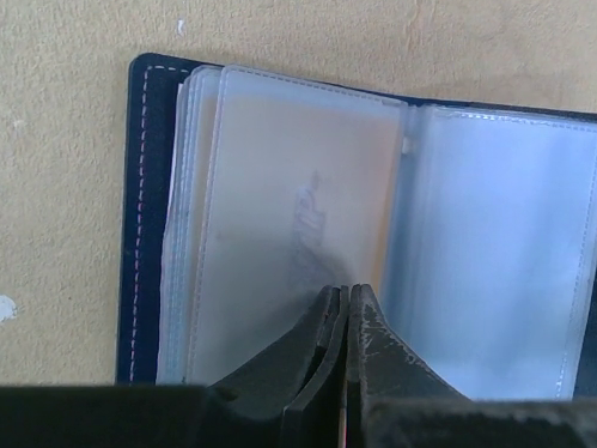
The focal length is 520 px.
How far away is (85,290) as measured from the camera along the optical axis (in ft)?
0.458

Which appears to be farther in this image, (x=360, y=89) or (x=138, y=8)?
(x=360, y=89)

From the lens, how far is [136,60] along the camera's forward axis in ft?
0.432

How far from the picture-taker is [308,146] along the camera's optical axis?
14.5cm

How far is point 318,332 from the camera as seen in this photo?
10.4cm

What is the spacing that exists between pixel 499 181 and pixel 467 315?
0.140 ft

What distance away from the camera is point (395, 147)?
0.156 m

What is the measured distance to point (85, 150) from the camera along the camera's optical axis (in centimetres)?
13.5

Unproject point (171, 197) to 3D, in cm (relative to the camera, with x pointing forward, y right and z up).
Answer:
(13.5, -3.1, 0.7)

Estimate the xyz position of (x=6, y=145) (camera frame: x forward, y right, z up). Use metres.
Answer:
(0.129, -0.067, 0.018)

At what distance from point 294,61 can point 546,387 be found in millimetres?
128

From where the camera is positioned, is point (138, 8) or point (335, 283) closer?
point (138, 8)

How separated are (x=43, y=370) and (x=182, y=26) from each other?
0.094 meters

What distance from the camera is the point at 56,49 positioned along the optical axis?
0.426ft

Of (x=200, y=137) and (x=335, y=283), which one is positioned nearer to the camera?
(x=200, y=137)

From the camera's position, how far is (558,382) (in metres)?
0.156

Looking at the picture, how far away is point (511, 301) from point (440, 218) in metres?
0.034

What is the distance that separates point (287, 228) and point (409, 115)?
2.02 inches

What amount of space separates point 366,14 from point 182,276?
9.4cm

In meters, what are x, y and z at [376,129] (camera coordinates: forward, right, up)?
(0.152, 0.024, 0.028)

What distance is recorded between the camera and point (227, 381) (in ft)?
0.272
